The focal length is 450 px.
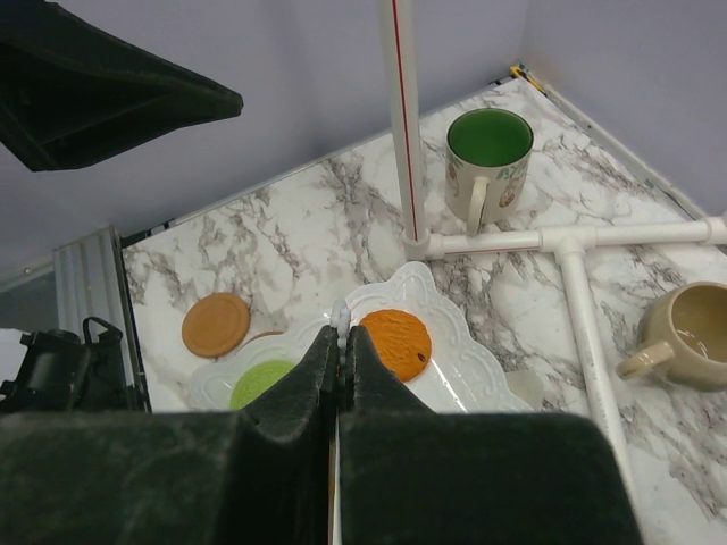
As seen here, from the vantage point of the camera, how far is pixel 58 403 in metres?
0.427

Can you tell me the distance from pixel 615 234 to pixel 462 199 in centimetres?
18.9

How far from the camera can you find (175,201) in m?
0.706

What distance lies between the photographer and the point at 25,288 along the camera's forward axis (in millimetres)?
658

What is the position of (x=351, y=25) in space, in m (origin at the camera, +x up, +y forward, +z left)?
(0.342, 0.603, 0.021)

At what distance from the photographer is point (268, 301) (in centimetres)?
58.8

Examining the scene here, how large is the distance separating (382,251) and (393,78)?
28.1cm

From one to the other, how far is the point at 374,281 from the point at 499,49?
18.53 inches

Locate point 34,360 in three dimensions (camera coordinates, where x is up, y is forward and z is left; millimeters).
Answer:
(-81, 419, 317)

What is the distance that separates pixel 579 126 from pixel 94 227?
0.762 m

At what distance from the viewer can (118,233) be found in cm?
70.6

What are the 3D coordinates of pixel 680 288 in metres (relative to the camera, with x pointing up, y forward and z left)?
(-0.013, 0.426, -0.304)

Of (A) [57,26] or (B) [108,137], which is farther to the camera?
(B) [108,137]

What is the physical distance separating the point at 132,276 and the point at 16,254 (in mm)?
191

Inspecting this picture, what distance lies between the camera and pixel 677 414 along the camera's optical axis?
17.76 inches

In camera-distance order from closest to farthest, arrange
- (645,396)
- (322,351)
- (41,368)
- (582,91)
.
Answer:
(322,351), (41,368), (645,396), (582,91)

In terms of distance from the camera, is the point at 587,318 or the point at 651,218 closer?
the point at 587,318

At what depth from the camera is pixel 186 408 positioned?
0.531 meters

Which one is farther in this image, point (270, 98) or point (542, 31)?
point (542, 31)

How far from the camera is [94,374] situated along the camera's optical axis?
0.524 m

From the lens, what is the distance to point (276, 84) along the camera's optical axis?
0.624 metres

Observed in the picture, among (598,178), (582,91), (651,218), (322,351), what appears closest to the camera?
(322,351)

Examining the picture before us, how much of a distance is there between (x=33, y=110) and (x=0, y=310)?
64.6 centimetres
